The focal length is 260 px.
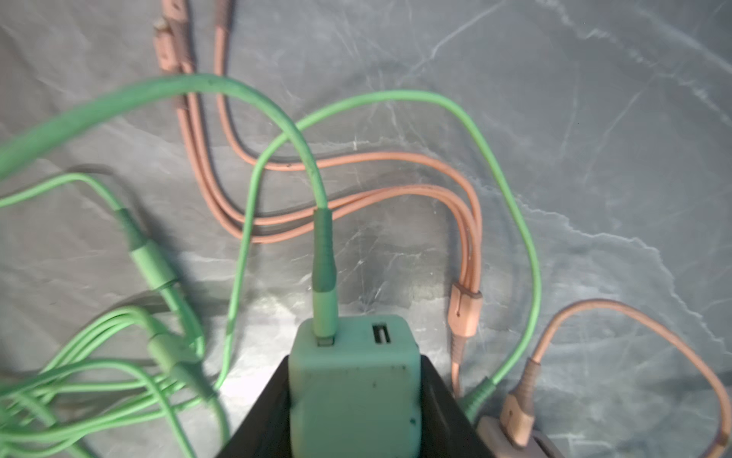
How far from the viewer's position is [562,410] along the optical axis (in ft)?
0.467

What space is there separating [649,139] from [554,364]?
0.391 ft

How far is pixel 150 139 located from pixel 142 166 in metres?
0.014

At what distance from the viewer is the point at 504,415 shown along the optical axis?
13.1cm

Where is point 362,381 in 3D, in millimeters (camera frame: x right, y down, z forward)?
(2, 43, 74)

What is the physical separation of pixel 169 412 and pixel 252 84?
0.529 ft

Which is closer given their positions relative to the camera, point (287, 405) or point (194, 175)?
point (287, 405)

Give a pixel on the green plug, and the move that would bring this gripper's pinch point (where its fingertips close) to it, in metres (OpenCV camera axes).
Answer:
(353, 400), offset (0.000, -0.002, -0.020)

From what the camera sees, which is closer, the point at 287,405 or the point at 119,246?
the point at 287,405

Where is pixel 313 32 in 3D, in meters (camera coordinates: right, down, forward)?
(-0.021, -0.086, 0.125)

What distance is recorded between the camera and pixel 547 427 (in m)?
0.143

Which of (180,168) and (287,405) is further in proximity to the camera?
(180,168)

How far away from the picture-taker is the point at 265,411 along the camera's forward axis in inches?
2.67

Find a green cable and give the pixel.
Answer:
[322, 254]

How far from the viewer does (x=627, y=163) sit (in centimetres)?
13.1

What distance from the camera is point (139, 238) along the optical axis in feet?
0.405

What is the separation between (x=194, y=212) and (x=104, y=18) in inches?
3.80

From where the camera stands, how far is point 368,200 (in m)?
0.120

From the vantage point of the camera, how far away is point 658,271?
13.6 centimetres
